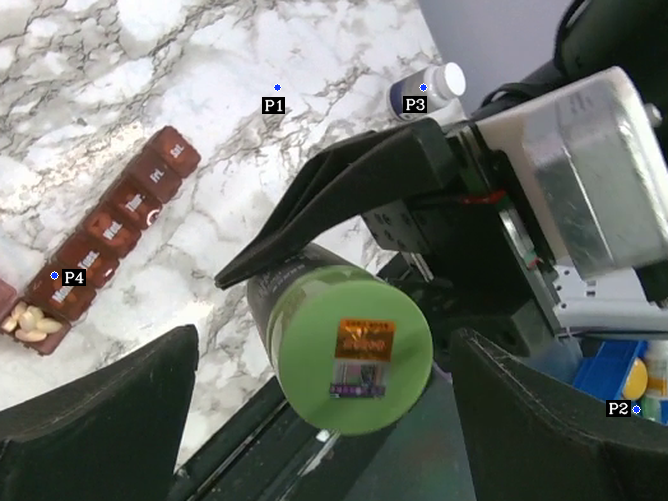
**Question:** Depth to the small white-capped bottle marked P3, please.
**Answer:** 23 inches

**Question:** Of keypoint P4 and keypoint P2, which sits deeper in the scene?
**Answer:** Keypoint P2

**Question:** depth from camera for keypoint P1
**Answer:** 21 inches

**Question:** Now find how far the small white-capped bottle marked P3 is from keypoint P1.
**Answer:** 7 inches

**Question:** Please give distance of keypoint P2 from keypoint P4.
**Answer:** 37 inches

